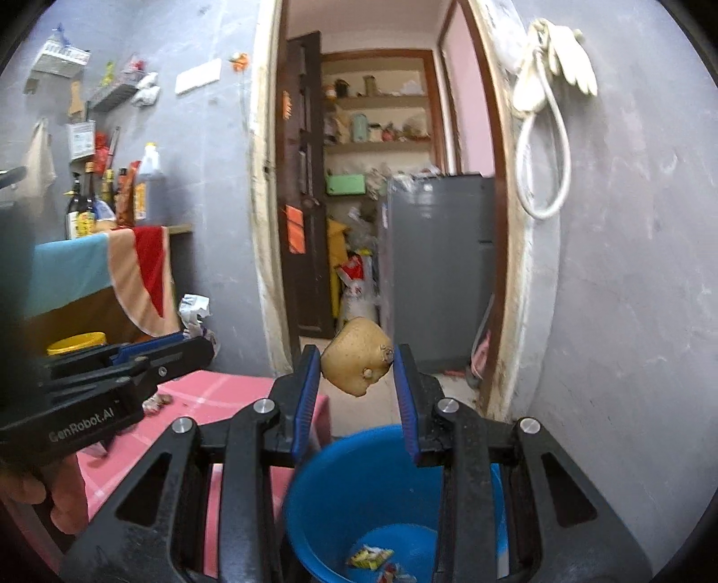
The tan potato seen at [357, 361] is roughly 2.9cm across.
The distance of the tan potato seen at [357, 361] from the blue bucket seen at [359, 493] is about 38.5cm.
